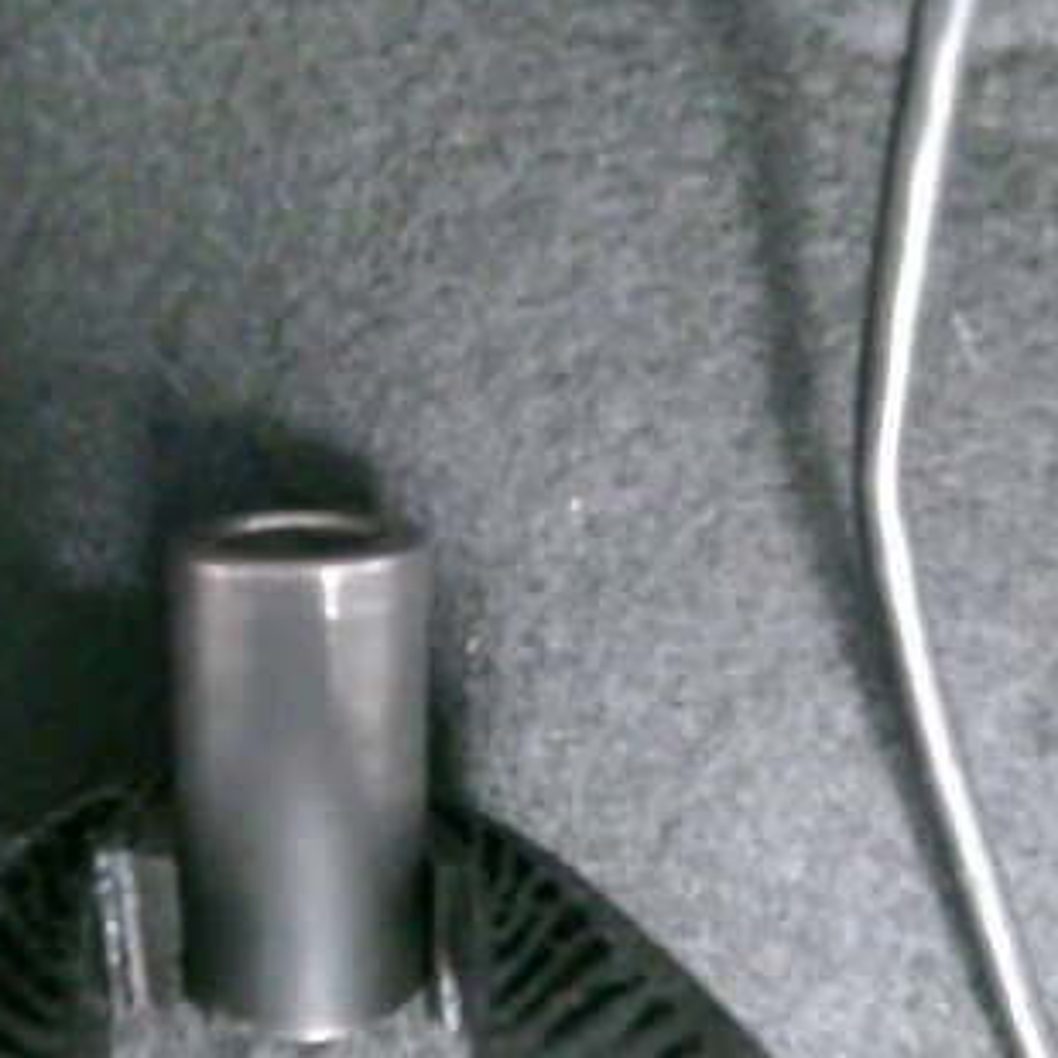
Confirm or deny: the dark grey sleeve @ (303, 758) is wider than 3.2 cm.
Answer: no
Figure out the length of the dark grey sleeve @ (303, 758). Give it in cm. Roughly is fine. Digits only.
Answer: 4
